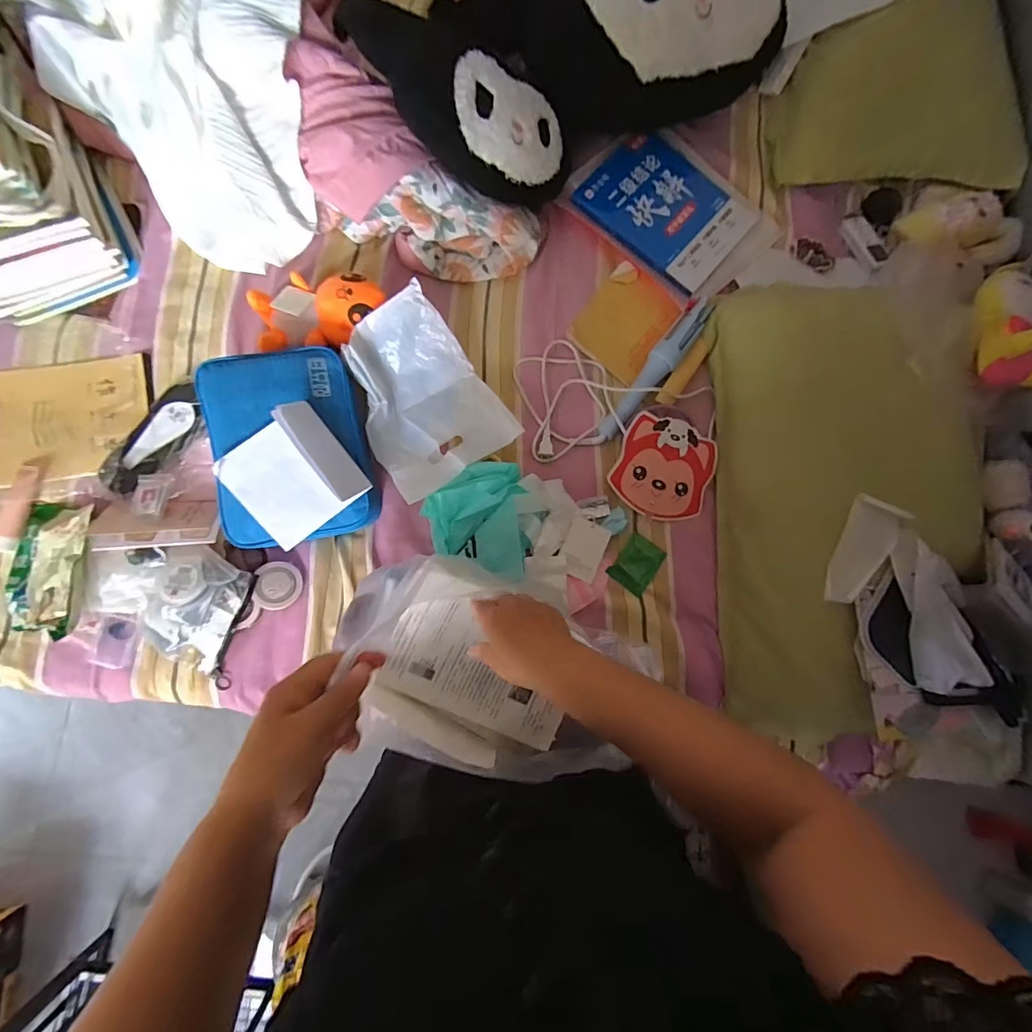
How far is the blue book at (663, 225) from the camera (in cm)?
83.3
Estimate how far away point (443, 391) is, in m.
0.671
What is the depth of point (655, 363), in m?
0.755
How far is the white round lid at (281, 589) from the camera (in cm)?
68.6
